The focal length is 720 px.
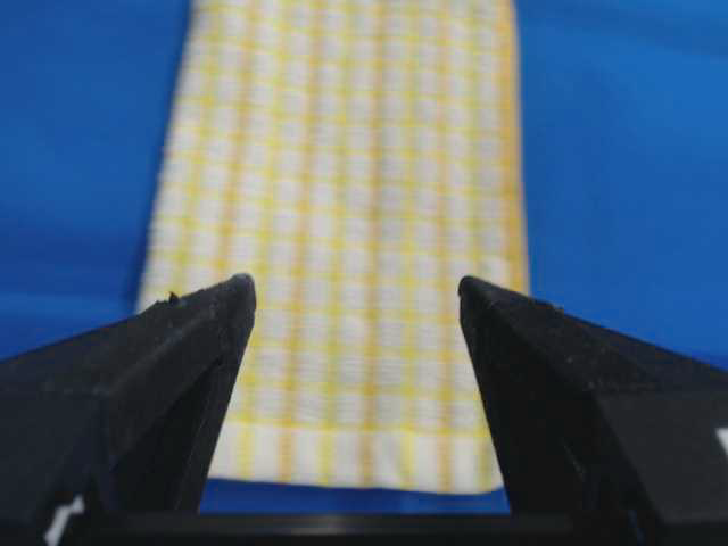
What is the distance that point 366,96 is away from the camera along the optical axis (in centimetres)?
29.1

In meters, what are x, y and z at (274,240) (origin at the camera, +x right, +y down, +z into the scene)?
(-0.027, -0.010, 0.261)

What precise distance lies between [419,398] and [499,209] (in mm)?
83

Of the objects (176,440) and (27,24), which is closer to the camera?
(176,440)

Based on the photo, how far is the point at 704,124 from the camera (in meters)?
0.317

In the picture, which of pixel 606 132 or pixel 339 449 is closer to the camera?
pixel 339 449

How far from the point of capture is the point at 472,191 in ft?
0.925

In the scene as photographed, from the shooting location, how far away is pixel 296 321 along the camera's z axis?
0.252 m

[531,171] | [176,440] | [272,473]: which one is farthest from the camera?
[531,171]

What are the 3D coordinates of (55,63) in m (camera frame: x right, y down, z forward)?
(-0.114, -0.079, 0.277)

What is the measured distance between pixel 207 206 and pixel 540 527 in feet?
0.680

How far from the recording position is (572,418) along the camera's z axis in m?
0.089

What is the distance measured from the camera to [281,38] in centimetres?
29.5

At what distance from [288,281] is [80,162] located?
0.289 feet

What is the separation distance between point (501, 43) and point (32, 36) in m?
0.191

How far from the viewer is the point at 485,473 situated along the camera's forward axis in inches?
9.54

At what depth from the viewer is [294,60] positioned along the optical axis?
0.957ft

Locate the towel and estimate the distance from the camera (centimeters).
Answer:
(342, 228), 26.8 centimeters
